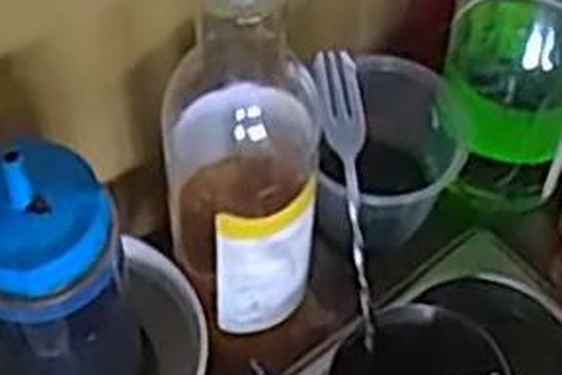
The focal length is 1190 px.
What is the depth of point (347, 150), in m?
0.546
